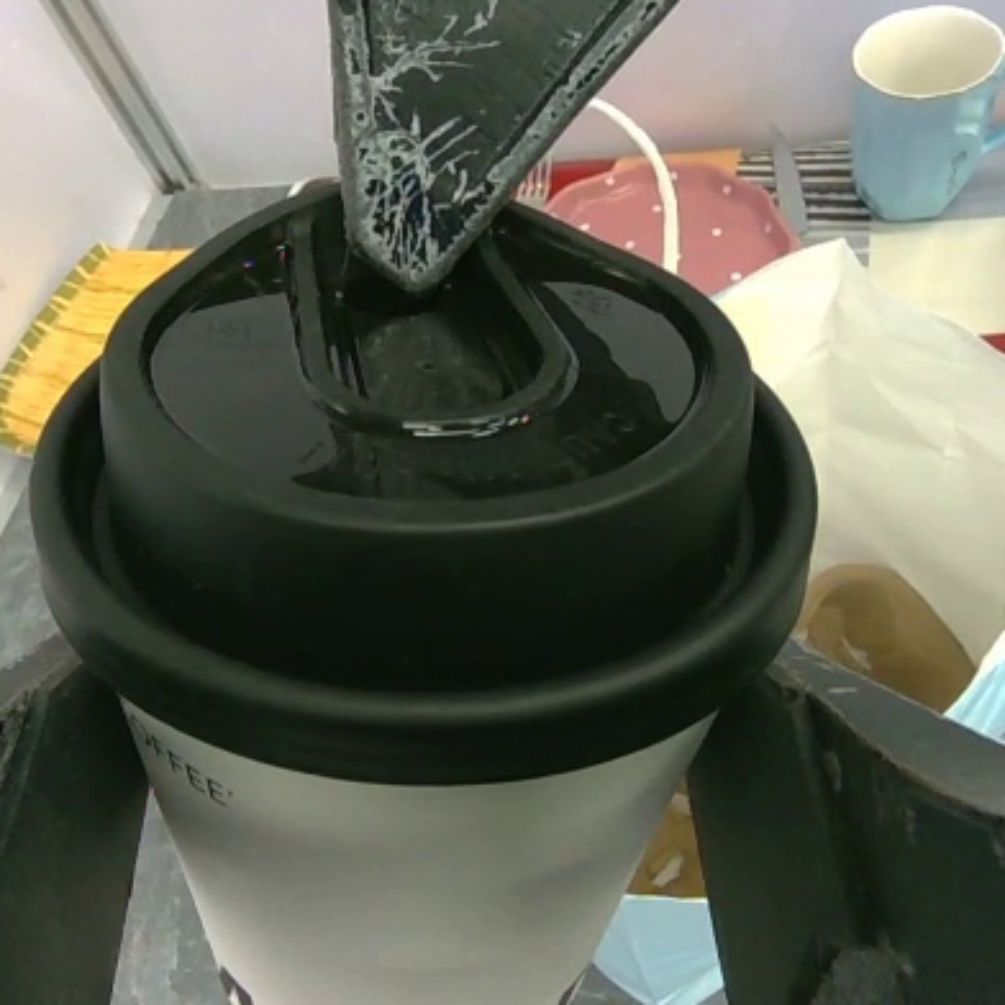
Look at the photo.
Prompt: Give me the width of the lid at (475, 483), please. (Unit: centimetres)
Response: Looks like 6.3 cm.

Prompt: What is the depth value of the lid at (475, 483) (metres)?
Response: Its depth is about 0.093 m.

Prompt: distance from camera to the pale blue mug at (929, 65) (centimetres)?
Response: Approximately 61.5 cm.

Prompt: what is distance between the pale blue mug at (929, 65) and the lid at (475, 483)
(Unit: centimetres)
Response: The distance is about 65.5 cm.

